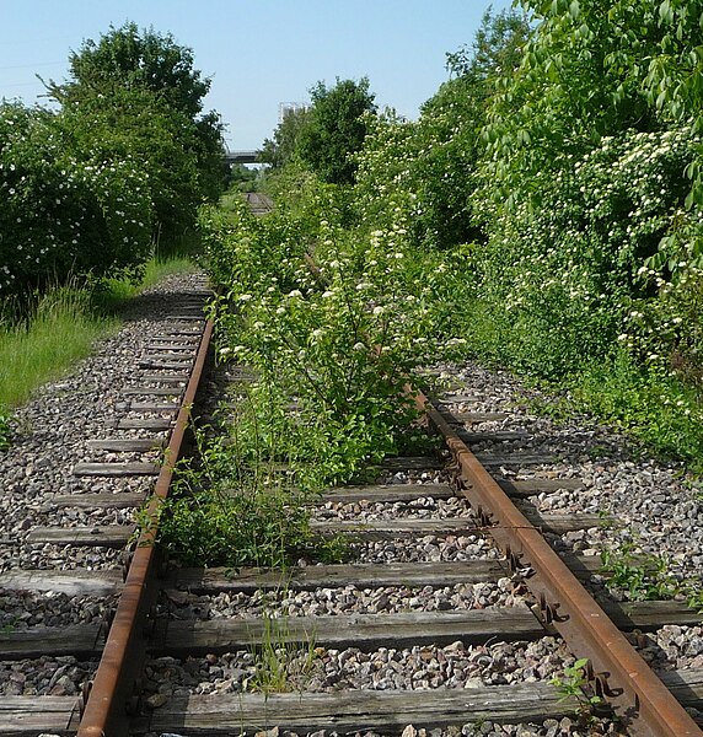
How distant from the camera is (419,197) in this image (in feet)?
54.1

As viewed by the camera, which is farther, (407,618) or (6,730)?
(407,618)

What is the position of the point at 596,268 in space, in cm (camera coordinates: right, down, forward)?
(243, -99, 947)

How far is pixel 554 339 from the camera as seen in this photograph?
902 centimetres

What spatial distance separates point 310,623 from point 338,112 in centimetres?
3178

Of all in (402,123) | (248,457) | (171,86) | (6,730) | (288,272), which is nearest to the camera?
(6,730)

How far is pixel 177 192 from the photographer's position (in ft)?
73.7

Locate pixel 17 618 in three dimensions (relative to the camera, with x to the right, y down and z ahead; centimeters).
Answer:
(-135, 101, 388)

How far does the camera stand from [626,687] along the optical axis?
126 inches

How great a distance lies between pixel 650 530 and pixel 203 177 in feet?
84.1

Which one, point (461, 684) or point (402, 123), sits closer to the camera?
point (461, 684)

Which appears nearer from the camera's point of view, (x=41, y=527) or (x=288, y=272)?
(x=41, y=527)

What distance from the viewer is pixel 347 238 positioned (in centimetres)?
1214

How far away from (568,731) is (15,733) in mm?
1764

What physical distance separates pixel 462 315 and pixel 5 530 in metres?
7.57

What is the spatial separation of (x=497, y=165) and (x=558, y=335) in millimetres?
1760

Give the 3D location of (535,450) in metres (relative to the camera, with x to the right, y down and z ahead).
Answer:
(1.26, 0.56, 6.57)

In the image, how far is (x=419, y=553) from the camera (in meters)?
4.70

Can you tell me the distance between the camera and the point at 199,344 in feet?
34.6

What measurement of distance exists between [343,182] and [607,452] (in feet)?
91.8

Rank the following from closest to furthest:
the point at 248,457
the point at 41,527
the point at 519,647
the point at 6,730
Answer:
the point at 6,730 < the point at 519,647 < the point at 41,527 < the point at 248,457

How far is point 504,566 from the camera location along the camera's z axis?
14.6 feet

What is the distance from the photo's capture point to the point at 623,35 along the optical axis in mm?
6383
